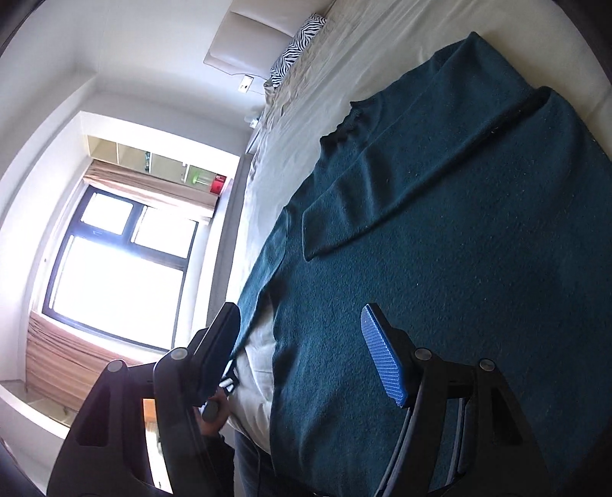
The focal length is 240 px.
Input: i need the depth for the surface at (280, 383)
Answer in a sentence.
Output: The surface at (280, 383) appears at a camera distance of 318 mm.
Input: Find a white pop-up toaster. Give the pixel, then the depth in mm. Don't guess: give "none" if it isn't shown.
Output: none
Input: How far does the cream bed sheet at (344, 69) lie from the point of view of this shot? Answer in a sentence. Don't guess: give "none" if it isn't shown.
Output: The cream bed sheet at (344, 69) lies at roughly 466 mm from the camera.
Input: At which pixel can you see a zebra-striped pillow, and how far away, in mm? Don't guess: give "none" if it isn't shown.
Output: (301, 41), 1060 mm
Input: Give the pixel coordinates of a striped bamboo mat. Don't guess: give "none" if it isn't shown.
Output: none
